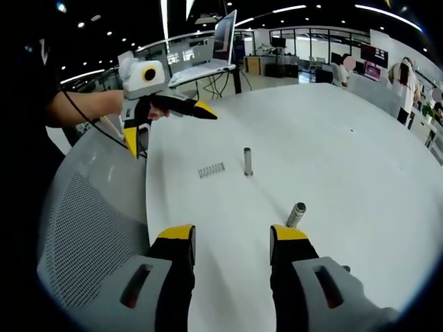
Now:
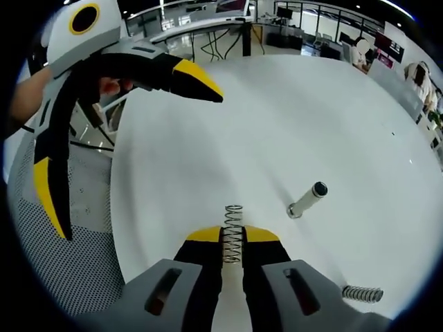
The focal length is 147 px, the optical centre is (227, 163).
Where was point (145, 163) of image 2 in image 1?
[172, 159]
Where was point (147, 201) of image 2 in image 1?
[173, 174]
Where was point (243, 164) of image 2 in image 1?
[225, 155]
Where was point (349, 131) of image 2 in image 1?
[300, 135]
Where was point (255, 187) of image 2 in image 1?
[230, 164]
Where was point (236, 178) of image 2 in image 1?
[221, 161]
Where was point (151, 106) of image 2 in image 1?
[173, 130]
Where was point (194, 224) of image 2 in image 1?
[198, 180]
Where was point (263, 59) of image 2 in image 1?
[250, 95]
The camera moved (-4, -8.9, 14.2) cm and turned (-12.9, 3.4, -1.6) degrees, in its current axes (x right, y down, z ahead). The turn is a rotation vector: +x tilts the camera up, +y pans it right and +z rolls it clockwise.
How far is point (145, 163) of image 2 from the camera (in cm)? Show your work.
In image 1: (172, 159)
Lens distortion: too large to triangulate
Depth ≈ 17.6 cm
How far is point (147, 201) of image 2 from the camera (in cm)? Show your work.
In image 1: (173, 174)
Lens distortion: too large to triangulate
Depth ≈ 14.5 cm
